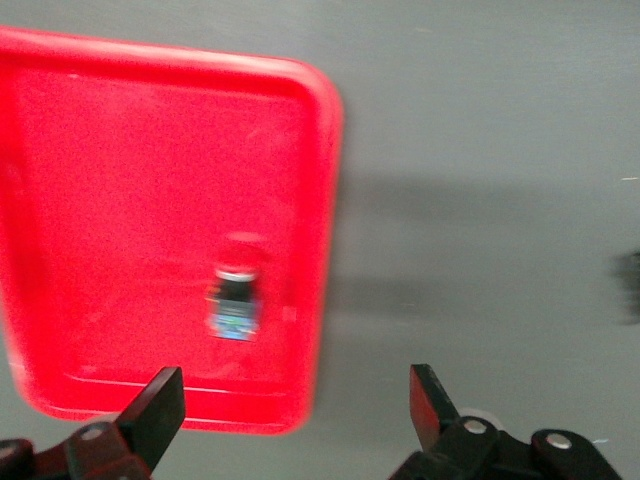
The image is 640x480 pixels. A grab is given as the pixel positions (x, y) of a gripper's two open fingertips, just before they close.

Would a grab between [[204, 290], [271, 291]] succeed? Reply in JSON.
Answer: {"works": true}

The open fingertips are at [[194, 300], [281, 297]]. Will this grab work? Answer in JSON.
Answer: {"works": true}

